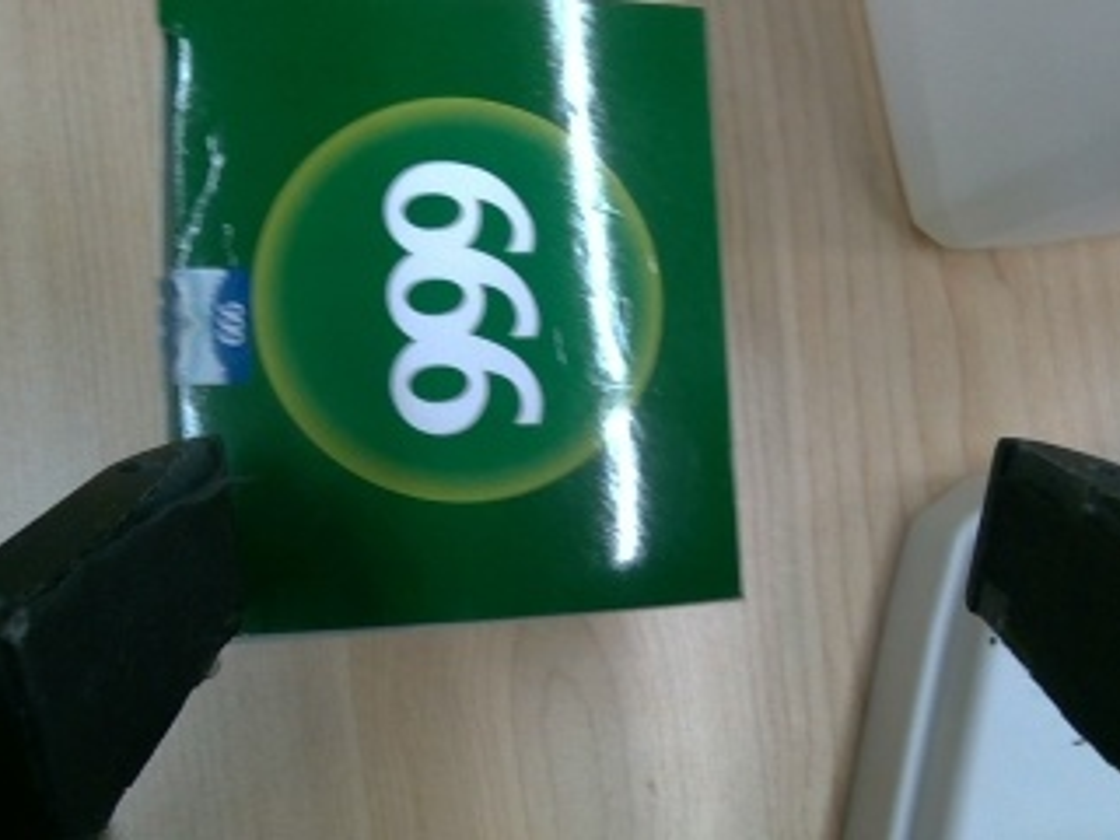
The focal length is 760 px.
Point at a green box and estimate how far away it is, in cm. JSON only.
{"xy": [446, 288], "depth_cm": 10.1}
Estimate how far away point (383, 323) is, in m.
0.10
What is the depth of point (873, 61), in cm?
19.4
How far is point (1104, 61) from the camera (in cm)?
12.8
